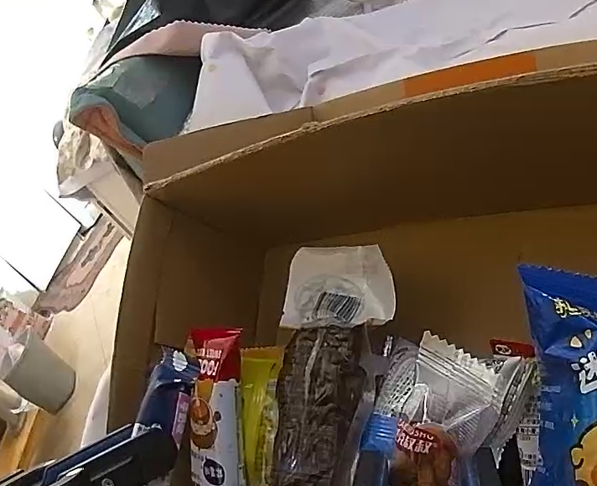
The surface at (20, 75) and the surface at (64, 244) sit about 1040 mm from each other.
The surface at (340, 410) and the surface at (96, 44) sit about 966 mm from each other.
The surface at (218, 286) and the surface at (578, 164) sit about 217 mm from each other.
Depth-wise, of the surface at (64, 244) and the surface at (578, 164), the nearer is the surface at (578, 164).
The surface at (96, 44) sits 935 mm from the camera.
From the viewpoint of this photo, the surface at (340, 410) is 221 mm away.
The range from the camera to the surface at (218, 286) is 320 mm.
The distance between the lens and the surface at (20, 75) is 2600 mm.
